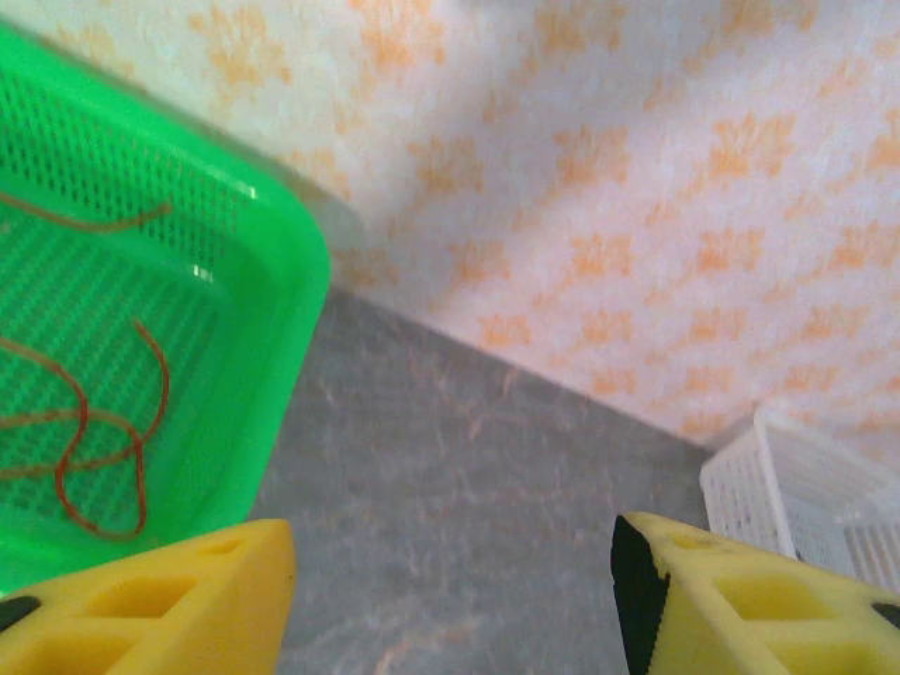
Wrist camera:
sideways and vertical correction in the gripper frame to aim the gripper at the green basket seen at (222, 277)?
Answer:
0.168 metres to the left and 0.064 metres down
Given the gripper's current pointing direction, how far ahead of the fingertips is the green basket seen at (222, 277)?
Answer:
0.313 metres
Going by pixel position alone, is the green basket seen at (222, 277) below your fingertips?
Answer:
no
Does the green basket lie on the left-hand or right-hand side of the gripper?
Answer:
left
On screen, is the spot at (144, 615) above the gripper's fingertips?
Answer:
no
